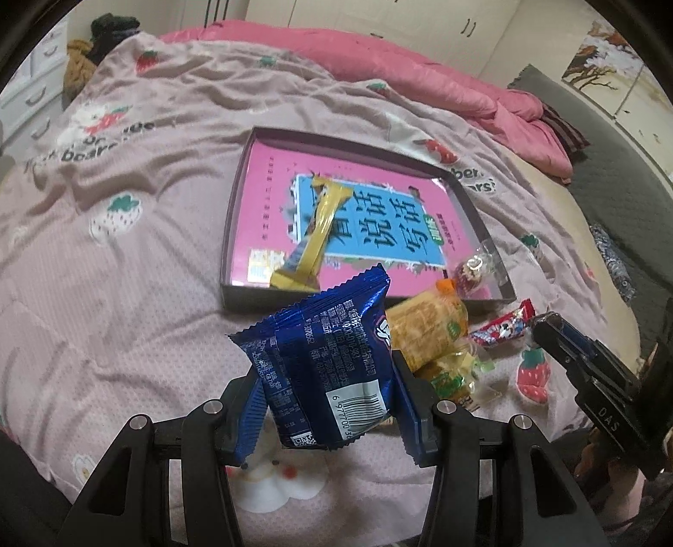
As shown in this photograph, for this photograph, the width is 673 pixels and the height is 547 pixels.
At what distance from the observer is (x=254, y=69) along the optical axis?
1.284 ft

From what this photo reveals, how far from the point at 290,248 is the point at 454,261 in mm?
191

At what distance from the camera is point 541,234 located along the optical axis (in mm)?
387

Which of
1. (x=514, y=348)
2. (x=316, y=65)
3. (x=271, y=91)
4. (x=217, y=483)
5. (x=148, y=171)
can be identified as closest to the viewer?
(x=217, y=483)

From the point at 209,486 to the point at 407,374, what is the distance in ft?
0.26

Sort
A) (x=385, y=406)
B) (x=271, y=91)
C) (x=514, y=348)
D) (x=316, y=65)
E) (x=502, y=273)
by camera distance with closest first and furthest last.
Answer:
(x=385, y=406) → (x=514, y=348) → (x=502, y=273) → (x=271, y=91) → (x=316, y=65)

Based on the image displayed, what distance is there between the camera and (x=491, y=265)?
25.5 centimetres

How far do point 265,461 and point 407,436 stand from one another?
0.11 meters

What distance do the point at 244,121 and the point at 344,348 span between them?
1.166 ft

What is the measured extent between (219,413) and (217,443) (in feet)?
0.04

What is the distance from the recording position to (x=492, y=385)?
0.706ft

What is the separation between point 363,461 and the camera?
153 millimetres

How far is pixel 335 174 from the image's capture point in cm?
31.2

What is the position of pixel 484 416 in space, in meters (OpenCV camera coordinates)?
(0.139, 0.131, 0.193)

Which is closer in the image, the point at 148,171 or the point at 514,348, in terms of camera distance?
the point at 148,171

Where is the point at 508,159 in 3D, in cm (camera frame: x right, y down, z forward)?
(42.8, -29.0, 51.9)

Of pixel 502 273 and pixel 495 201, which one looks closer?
pixel 502 273

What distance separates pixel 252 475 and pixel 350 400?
0.11 m

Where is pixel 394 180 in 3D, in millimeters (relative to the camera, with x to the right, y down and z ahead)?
(80, -128, 346)

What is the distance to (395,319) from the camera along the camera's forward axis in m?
0.17

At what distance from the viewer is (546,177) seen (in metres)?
0.90

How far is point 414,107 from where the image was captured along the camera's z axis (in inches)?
19.68

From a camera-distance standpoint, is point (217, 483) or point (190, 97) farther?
point (190, 97)
